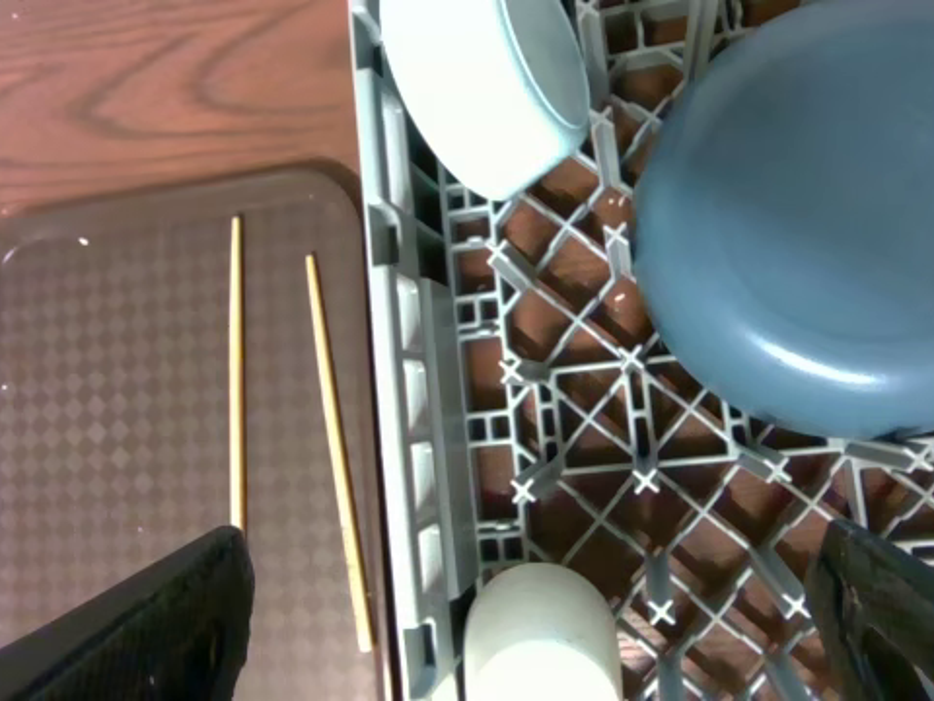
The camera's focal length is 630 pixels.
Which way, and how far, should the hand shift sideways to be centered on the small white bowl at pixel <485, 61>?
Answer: It comes to 1.6 cm to the left.
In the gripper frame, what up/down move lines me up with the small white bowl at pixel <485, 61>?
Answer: It's 7.1 cm up.
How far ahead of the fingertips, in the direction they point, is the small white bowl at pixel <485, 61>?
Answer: 20.3 cm along the approach axis.
